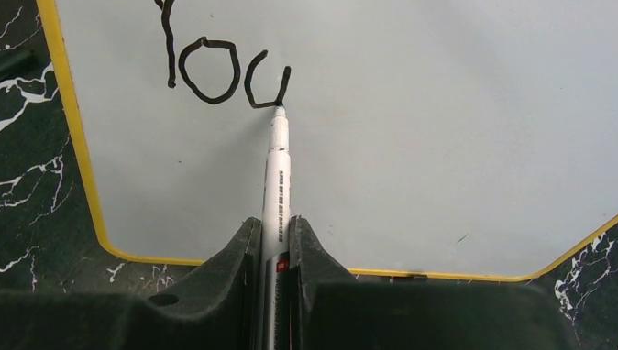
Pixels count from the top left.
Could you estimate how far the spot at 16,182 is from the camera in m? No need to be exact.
0.28
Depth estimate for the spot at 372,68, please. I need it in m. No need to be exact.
0.17
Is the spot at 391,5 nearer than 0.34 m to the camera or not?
Yep
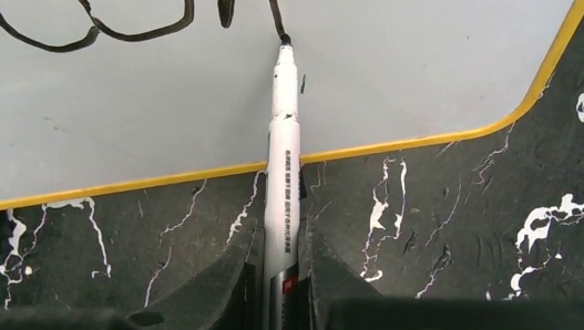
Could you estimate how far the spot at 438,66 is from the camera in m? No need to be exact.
0.19
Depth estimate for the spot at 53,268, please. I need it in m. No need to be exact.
0.26
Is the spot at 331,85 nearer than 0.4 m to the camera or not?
Yep
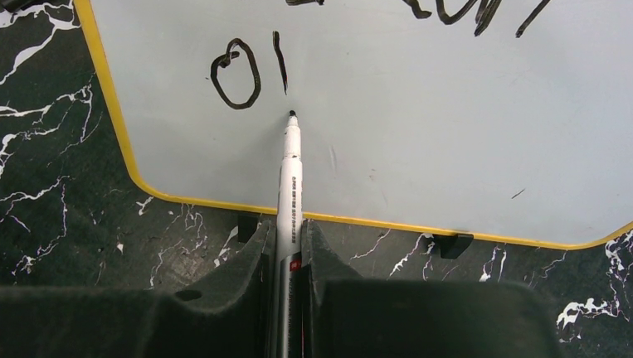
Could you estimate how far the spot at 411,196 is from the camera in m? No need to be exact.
0.24
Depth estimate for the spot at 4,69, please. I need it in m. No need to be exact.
0.24
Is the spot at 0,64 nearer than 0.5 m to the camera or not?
Yep
